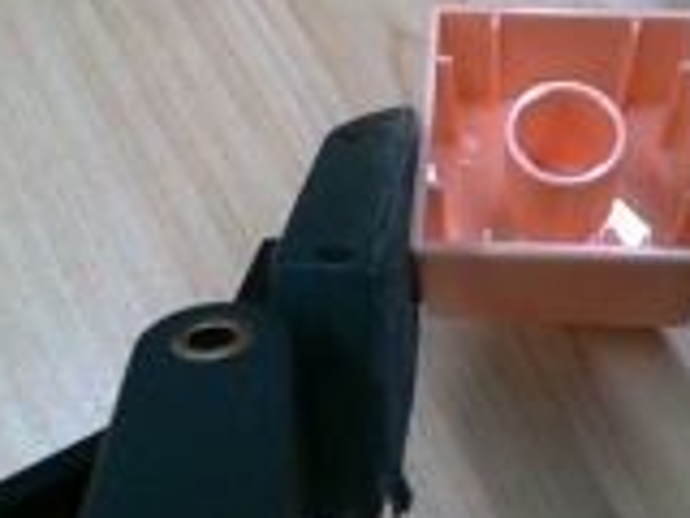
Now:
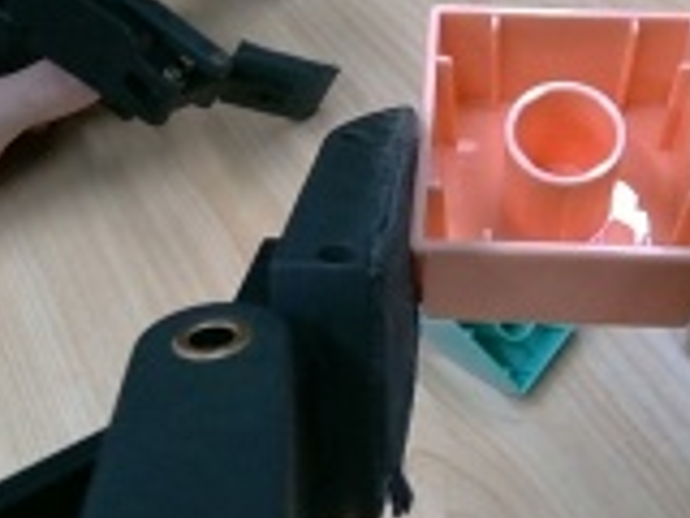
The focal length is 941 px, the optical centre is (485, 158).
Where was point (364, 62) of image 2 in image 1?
out of view
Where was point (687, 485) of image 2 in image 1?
out of view
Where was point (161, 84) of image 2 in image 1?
out of view
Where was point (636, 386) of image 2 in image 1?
out of view
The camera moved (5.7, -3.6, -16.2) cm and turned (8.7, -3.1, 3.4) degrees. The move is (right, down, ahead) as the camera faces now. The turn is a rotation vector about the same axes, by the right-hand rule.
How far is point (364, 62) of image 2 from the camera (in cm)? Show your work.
Same point in image 1: out of view, so can't triangulate
Depth ≈ 37.2 cm
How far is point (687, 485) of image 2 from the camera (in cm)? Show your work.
Same point in image 1: out of view, so can't triangulate
Depth ≈ 24.7 cm
